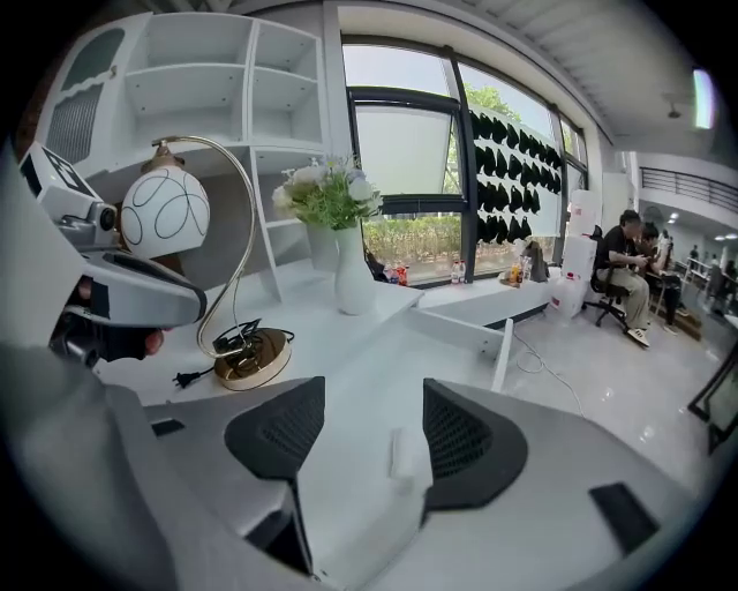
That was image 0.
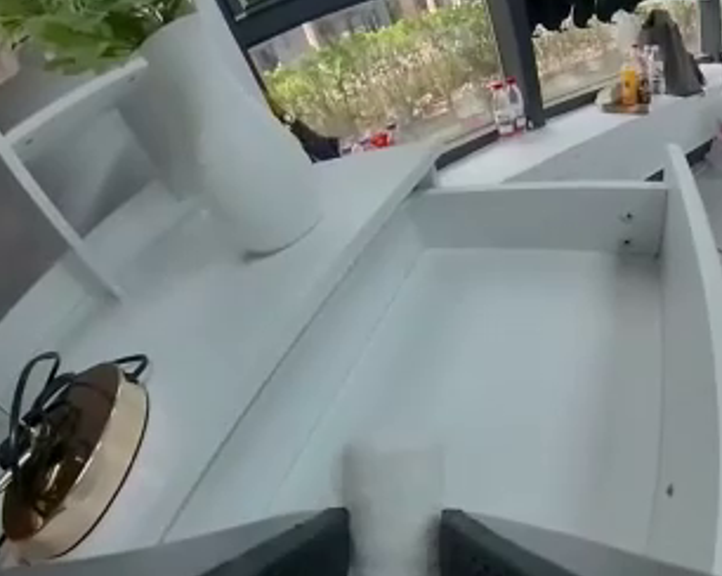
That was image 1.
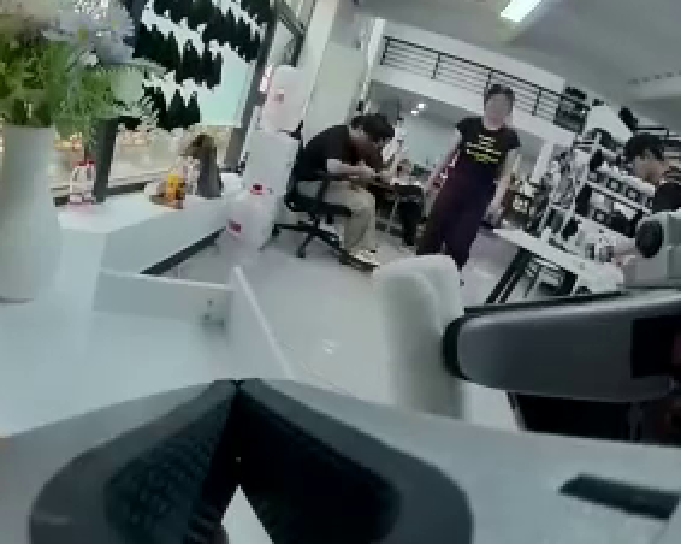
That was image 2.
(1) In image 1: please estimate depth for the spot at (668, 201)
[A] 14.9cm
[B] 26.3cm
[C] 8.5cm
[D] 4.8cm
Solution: [B]
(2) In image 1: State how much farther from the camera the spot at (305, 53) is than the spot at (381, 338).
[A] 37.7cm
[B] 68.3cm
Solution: [B]
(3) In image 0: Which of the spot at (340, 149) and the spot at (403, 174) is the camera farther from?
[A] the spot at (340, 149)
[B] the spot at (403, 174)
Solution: [B]
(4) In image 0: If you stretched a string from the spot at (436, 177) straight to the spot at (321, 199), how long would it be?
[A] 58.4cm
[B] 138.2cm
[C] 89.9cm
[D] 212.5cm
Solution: [B]
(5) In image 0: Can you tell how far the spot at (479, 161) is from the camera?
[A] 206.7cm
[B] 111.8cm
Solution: [B]
